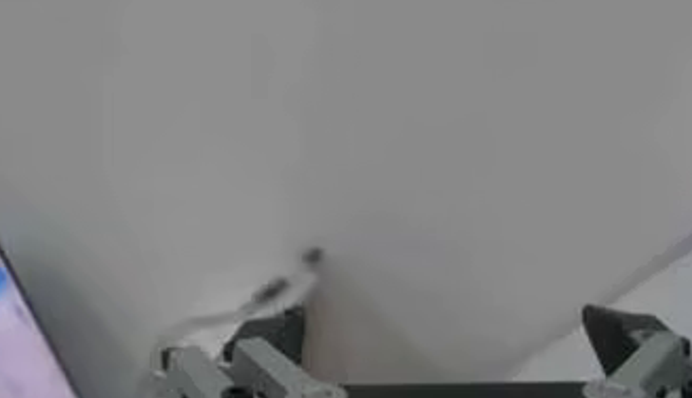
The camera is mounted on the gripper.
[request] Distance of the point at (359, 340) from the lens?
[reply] 0.753 m
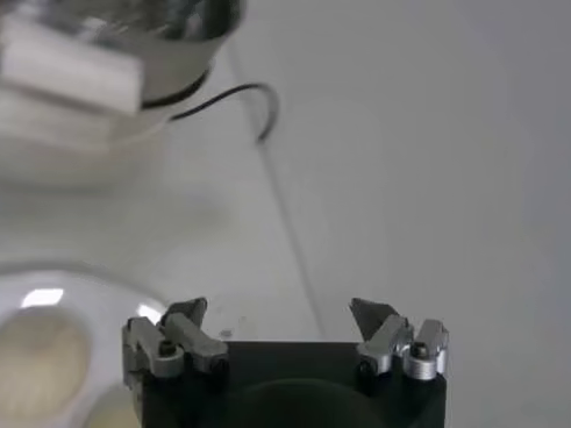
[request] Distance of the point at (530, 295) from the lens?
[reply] 0.347 m
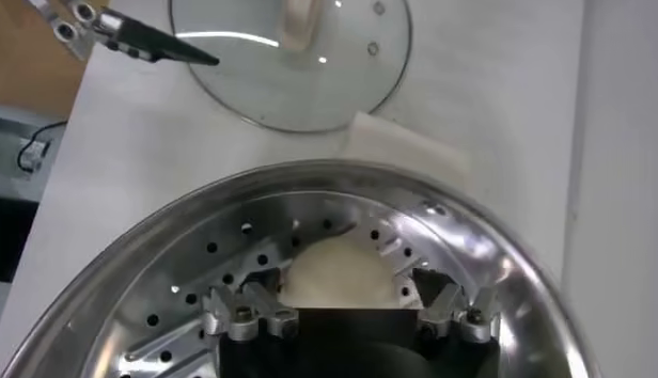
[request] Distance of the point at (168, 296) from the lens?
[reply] 0.241 m
